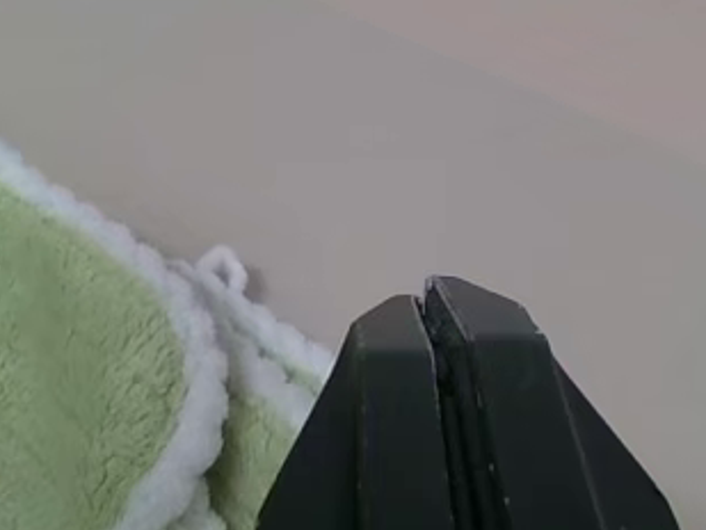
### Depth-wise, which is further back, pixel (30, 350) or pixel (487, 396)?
pixel (30, 350)

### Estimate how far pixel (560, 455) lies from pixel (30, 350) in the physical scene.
around 14.5 centimetres

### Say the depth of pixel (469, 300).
around 8.8 centimetres

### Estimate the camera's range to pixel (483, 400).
around 6.9 centimetres

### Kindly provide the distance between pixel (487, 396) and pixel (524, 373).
around 0.4 centimetres

